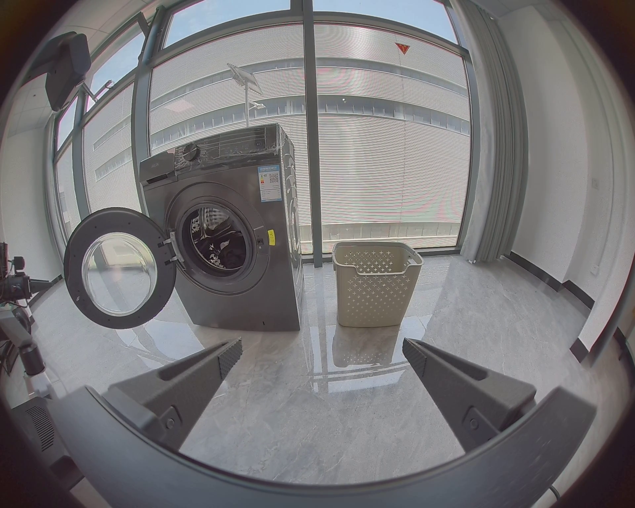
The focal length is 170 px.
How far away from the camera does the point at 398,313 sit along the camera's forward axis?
28.49 inches

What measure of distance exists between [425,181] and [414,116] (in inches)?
20.82

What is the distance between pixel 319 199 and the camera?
1141 mm

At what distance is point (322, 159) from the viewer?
1112 mm

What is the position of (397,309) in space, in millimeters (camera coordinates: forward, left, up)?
(714, -357, -254)

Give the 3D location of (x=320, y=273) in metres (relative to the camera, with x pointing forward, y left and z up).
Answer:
(1.268, -0.021, -0.146)

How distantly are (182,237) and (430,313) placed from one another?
1243 mm

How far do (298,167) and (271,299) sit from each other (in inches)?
36.52

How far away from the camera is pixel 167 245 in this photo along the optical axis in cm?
53.6

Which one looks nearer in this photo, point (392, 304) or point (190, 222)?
point (190, 222)

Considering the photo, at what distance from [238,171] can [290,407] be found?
0.792 m

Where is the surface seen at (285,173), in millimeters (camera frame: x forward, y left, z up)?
(522, 104, 259)

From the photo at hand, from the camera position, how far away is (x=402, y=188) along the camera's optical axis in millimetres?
1241

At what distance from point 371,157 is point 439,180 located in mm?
657

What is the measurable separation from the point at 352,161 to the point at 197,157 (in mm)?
1004

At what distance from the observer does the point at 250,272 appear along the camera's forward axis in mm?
627

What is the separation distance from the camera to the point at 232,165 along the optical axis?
0.459 metres

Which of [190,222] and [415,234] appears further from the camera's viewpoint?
[415,234]

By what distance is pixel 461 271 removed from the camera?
1.164 m

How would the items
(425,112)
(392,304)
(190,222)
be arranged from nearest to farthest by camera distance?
(190,222) → (392,304) → (425,112)

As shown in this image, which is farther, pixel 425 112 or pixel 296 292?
pixel 425 112

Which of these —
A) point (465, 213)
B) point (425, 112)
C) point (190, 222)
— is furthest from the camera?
point (465, 213)

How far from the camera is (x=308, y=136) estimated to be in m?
0.961
